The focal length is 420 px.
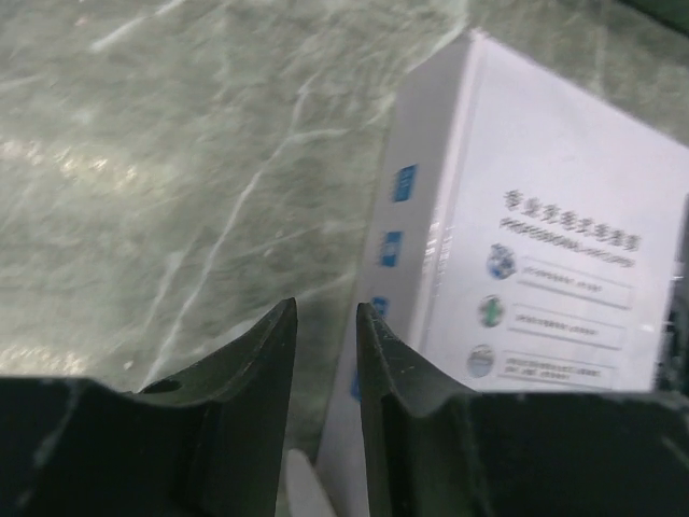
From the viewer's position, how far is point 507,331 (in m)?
0.172

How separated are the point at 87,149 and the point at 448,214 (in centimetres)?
14.2

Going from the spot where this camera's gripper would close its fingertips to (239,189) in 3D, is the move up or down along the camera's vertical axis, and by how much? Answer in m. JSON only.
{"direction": "up", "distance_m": 0.050}

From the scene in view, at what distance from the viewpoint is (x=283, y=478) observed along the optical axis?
205mm

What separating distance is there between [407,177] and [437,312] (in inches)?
2.46

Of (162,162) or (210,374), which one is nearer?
(210,374)

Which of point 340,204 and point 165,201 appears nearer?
point 165,201

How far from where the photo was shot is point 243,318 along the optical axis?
19.2 centimetres

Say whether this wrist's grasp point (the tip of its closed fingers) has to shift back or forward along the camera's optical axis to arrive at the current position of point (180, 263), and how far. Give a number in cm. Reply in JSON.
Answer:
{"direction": "forward", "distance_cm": 3.1}

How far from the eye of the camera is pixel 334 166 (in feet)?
0.670

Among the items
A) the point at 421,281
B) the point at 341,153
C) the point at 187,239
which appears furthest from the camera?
the point at 341,153

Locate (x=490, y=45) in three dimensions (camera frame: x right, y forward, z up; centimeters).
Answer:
(5.7, 16.0, 8.3)

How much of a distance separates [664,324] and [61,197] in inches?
11.21

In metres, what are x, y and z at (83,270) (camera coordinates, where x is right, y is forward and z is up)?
(-0.103, 0.166, -0.004)

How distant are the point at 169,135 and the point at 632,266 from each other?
8.67 inches

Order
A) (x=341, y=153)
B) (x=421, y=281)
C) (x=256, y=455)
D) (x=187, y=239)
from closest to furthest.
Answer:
1. (x=256, y=455)
2. (x=421, y=281)
3. (x=187, y=239)
4. (x=341, y=153)

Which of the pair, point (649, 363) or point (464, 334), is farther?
point (649, 363)

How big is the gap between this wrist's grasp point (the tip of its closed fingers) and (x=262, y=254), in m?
0.058

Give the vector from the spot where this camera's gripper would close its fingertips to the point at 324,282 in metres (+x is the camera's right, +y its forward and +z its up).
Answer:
(-0.003, 0.057, 0.007)

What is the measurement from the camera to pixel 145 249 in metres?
0.174

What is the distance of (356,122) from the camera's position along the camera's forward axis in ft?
0.680

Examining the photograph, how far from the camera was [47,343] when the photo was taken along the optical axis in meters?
0.163

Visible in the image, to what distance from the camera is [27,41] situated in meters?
0.155

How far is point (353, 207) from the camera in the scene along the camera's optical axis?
0.687ft

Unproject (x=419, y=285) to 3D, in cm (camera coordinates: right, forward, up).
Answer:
(2.9, 15.8, -0.9)

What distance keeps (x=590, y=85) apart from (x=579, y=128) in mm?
118

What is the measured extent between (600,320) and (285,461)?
0.165m
